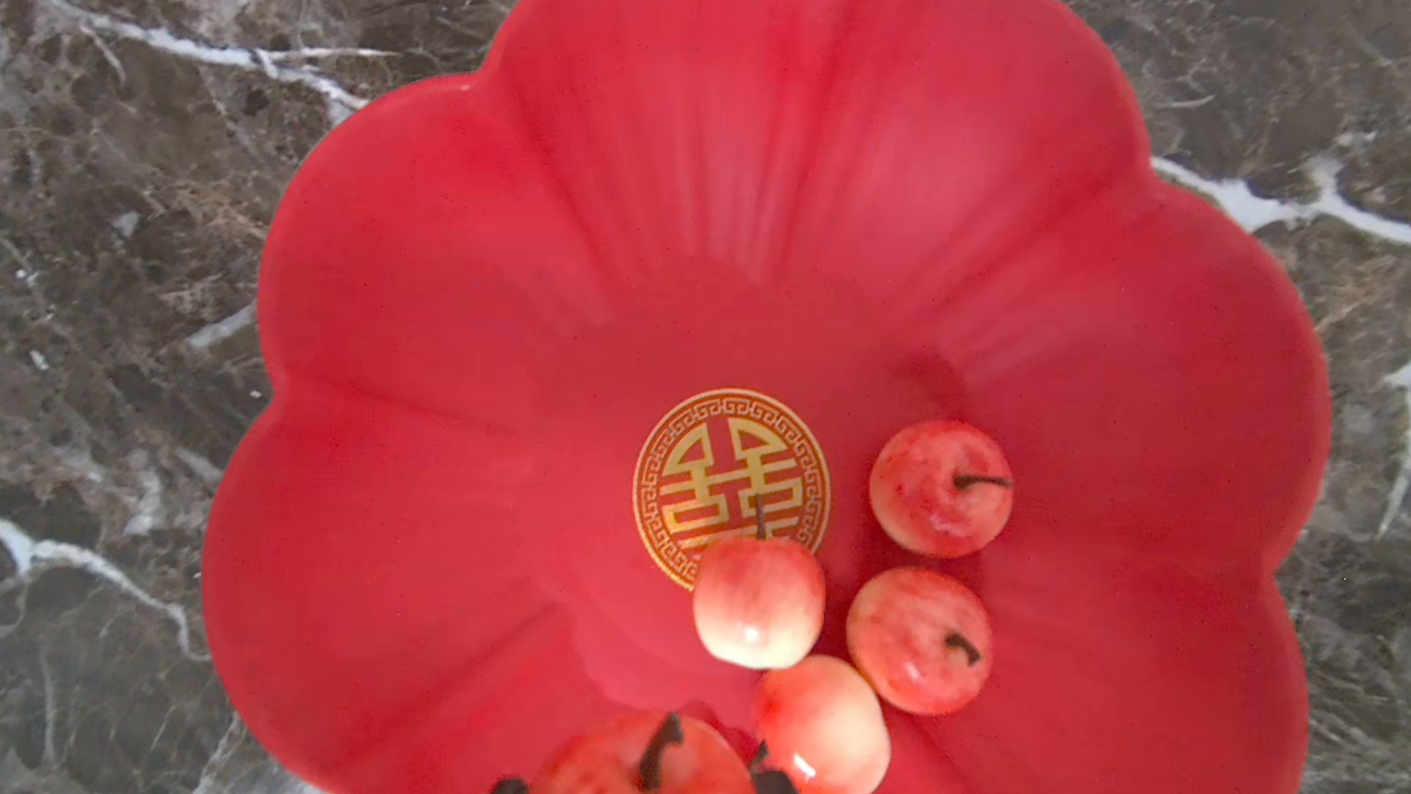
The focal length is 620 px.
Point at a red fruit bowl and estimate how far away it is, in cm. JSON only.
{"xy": [429, 292], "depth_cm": 16.8}
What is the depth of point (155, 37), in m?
0.209
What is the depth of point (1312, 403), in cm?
13.7
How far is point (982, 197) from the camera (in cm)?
16.5
